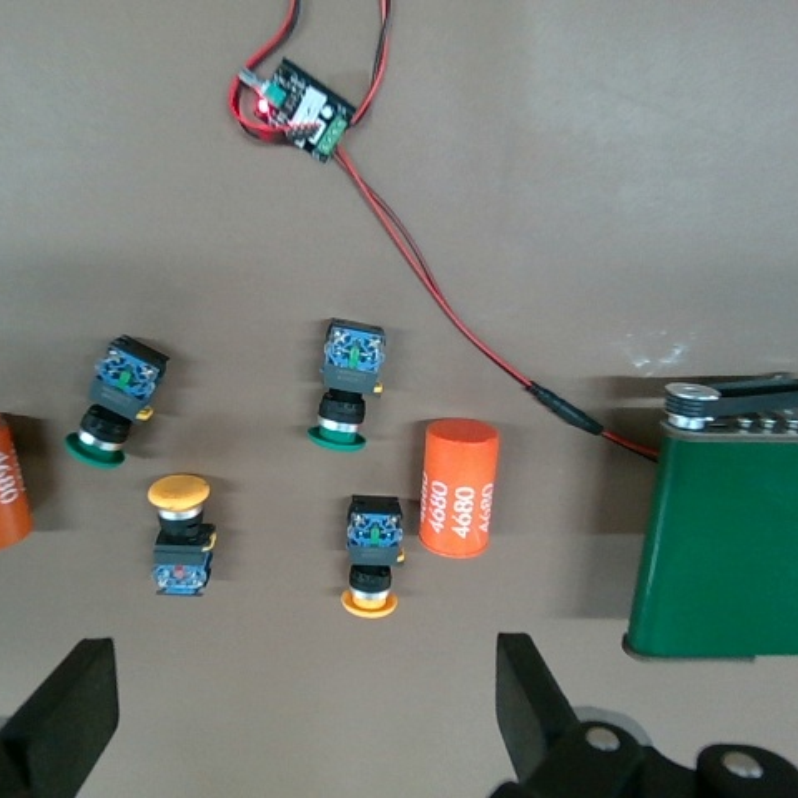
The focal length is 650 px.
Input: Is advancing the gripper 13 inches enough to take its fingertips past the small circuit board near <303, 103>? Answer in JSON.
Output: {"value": true}
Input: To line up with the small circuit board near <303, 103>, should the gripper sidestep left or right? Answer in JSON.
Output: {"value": "left"}
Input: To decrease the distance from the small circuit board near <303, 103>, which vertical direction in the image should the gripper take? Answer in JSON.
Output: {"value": "up"}
